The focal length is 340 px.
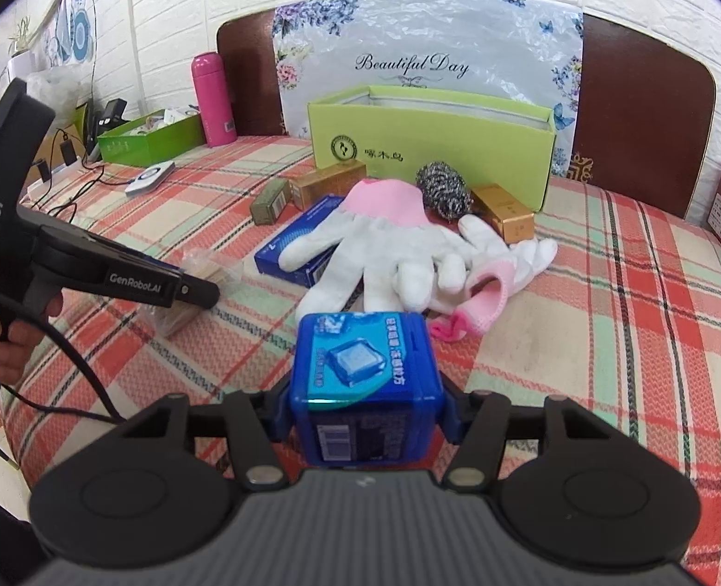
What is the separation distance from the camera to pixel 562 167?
15.77 inches

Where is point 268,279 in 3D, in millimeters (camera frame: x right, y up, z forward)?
(-72, 11, 264)

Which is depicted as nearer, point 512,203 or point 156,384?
point 156,384

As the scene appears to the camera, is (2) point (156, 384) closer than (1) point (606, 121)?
Yes

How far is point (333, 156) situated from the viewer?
15.50 inches

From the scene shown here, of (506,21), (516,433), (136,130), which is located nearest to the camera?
(516,433)

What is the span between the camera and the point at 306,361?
0.116m

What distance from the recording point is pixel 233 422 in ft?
0.251

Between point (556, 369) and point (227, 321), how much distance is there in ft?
0.729

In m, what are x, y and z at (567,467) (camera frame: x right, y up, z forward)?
(0.040, -0.034, 0.052)

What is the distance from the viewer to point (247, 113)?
595 mm

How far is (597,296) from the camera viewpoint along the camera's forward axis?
0.752 ft

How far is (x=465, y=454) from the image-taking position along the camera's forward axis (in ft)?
0.210

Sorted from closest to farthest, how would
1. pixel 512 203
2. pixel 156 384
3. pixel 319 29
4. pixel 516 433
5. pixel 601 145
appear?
pixel 516 433, pixel 156 384, pixel 512 203, pixel 601 145, pixel 319 29

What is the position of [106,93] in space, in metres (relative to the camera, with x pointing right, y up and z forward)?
(-0.871, 0.679, 0.778)

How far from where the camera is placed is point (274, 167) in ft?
1.437

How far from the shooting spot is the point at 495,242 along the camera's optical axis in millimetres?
252

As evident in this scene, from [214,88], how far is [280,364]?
0.585 m

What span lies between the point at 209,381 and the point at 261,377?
0.111 feet

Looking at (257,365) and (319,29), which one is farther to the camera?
(319,29)

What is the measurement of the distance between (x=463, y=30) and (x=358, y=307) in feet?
1.324

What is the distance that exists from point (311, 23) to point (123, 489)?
0.603 m

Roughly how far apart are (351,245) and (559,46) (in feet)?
1.269
